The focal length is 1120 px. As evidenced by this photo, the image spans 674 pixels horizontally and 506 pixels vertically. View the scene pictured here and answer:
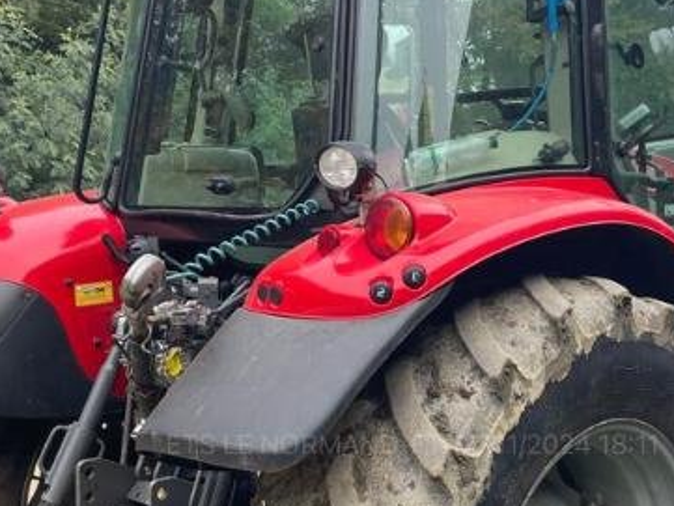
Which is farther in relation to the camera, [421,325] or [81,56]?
[81,56]

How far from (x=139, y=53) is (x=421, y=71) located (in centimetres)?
96

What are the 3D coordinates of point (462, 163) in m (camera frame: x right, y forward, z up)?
(0.30, 2.71, 0.22)

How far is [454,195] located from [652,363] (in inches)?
22.8

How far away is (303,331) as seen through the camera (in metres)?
2.14

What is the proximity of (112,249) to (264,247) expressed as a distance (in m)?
0.52

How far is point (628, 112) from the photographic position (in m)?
3.12

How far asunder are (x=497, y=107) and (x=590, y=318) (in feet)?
2.36

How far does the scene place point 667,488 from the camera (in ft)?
8.70

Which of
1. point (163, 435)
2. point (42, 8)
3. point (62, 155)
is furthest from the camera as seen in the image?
point (42, 8)

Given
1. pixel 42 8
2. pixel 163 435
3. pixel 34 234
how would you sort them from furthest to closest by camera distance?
pixel 42 8 → pixel 34 234 → pixel 163 435

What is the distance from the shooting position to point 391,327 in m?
2.05

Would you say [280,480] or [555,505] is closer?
[280,480]

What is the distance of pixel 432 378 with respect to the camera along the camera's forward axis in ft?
7.09

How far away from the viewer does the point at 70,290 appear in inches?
119

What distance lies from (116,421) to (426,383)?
1244mm

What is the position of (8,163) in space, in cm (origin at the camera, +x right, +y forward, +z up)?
(-325, 1142, 89)

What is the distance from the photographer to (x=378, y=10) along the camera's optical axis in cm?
263

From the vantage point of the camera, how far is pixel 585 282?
2471mm

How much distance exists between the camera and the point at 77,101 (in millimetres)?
11714

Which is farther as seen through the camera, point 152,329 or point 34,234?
point 34,234

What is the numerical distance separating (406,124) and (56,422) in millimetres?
1316

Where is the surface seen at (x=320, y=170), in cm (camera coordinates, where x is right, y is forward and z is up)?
(-3, 220, 16)
